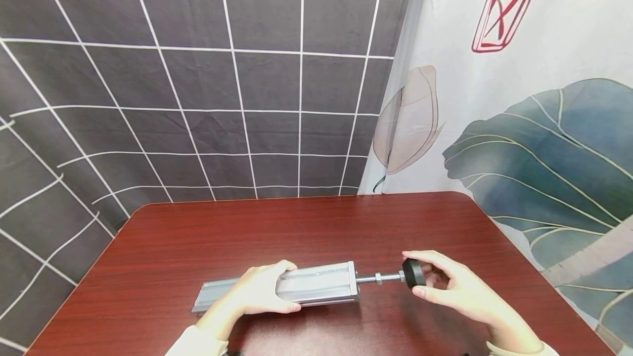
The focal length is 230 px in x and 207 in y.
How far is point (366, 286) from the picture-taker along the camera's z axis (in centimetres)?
49.8

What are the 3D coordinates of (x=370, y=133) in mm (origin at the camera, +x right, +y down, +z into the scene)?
(139, -121, 566)

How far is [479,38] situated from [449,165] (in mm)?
339

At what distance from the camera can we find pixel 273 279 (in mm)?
384

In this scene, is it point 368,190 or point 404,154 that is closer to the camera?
point 404,154

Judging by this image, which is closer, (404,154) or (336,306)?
(336,306)

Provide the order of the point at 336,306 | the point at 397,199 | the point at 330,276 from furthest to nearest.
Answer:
the point at 397,199
the point at 336,306
the point at 330,276

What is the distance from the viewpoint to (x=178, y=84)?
0.452 m

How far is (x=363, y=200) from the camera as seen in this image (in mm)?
714

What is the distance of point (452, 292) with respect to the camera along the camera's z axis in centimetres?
31.3

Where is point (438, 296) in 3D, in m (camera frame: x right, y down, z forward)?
(0.169, 0.179, 0.314)

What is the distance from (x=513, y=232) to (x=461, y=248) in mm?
137

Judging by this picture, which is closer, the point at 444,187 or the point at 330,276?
the point at 330,276

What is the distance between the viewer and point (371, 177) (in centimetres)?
68.3

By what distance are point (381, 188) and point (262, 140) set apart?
0.385m

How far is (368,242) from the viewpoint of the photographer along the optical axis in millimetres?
575

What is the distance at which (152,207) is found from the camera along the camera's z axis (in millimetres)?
668

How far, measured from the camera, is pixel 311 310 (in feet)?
1.502

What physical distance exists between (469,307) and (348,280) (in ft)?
0.537

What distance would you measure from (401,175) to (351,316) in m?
0.418

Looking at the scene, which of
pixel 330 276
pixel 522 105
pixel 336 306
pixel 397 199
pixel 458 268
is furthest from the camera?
pixel 397 199

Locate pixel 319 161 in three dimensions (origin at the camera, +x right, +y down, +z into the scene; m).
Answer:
(0.018, -0.050, 0.621)

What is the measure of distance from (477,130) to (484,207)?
0.809 ft
